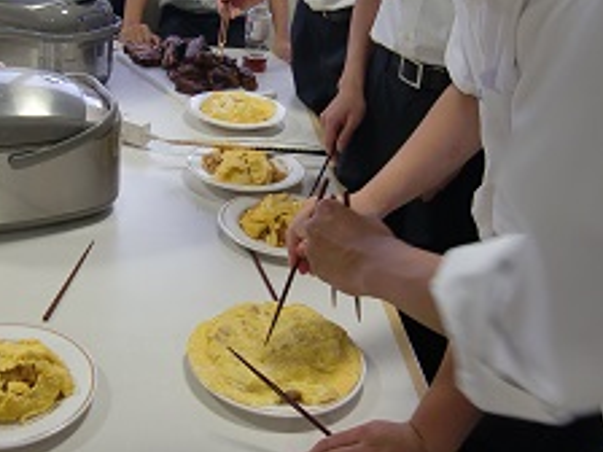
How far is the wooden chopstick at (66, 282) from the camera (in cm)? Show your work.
Edge pixels: (93, 241), (44, 323)
Actual size ≈ 13.6 cm
Size in pixels = sqrt((93 - 44)^2 + (323 - 241)^2) = 96 px
Focal length ≈ 870 px
Depth = focal length * actual size / size in pixels = 870 * 13.6 / 96 = 123.2 cm
